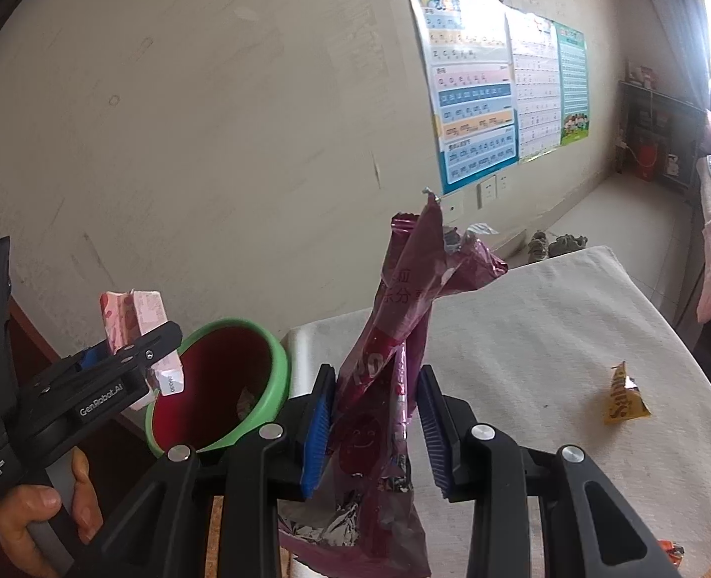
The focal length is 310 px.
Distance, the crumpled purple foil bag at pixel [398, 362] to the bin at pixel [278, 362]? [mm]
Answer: Around 290 mm, point to point.
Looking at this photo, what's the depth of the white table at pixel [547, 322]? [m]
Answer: The camera is 0.341 m from the white table at pixel [547, 322].
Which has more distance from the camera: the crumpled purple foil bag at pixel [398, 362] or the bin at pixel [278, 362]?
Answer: I'd go with the bin.
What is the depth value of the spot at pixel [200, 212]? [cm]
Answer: Roughly 49.2 cm from the viewpoint.
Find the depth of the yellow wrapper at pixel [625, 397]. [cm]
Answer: Roughly 20.9 cm.
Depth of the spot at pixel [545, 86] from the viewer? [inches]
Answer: Approximately 31.2 in.
